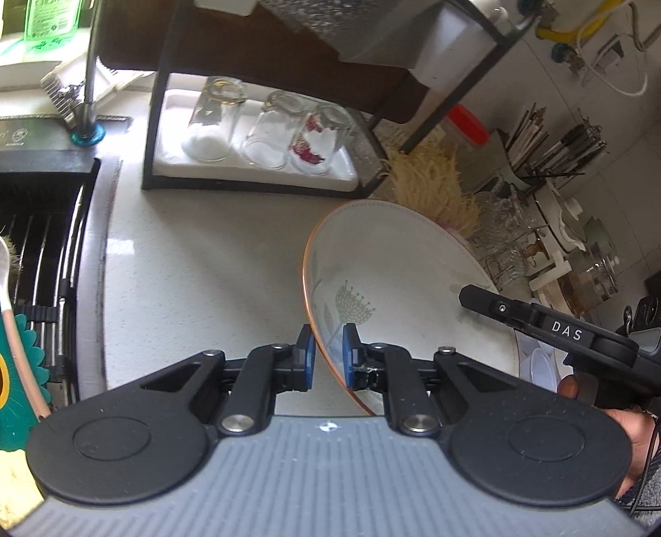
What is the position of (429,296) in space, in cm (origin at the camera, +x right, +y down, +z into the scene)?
(7.3, 2.8, 21.9)

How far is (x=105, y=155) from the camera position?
0.841 feet

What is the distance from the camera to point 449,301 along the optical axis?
0.729 ft

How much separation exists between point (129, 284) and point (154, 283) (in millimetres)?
23

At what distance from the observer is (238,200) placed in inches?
12.66

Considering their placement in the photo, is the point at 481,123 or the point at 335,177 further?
the point at 481,123

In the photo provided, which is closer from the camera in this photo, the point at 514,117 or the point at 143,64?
the point at 143,64

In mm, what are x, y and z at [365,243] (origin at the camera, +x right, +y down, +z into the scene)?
(23, -11, 203)

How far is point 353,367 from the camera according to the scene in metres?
0.102

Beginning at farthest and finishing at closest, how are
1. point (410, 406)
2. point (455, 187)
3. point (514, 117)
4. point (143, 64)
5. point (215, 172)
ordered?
point (514, 117) > point (455, 187) > point (215, 172) > point (143, 64) > point (410, 406)

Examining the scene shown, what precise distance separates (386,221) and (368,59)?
160mm

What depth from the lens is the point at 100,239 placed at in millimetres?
219

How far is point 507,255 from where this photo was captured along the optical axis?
0.449 metres

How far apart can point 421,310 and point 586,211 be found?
129.9 cm

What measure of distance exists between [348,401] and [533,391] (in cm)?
23.5

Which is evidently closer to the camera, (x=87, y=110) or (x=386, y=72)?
(x=87, y=110)

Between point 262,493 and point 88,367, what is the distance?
0.219m

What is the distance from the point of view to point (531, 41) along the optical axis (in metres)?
0.356

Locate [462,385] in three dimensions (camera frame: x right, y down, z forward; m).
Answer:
(0.036, 0.035, 0.074)

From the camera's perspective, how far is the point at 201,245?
273 mm

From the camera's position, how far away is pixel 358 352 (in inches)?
4.28

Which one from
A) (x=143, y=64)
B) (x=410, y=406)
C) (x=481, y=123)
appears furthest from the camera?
(x=481, y=123)

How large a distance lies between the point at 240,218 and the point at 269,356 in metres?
0.240
